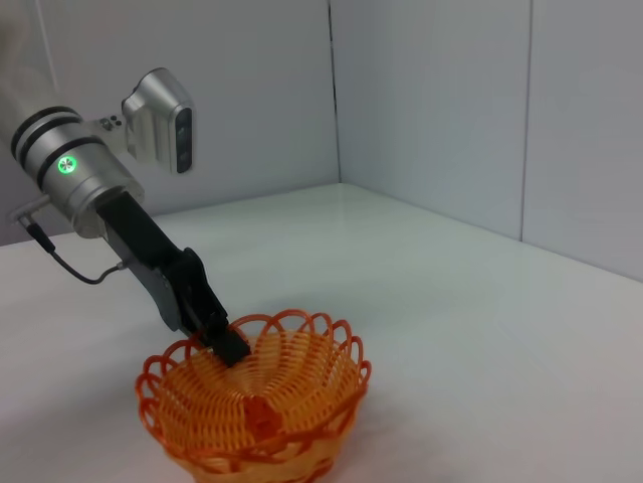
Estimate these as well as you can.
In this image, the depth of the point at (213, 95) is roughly 85.6 cm.
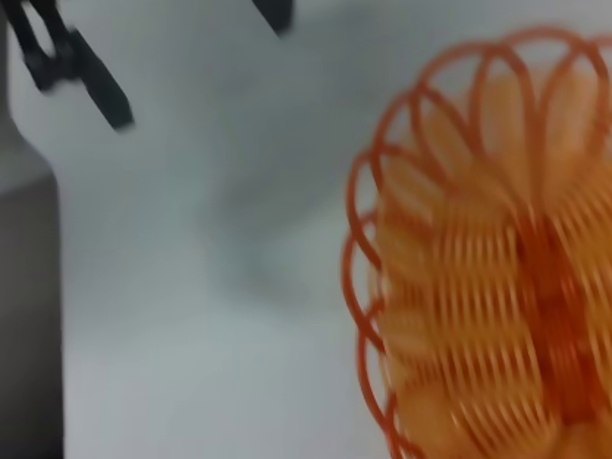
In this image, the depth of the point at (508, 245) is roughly 30.7 cm.
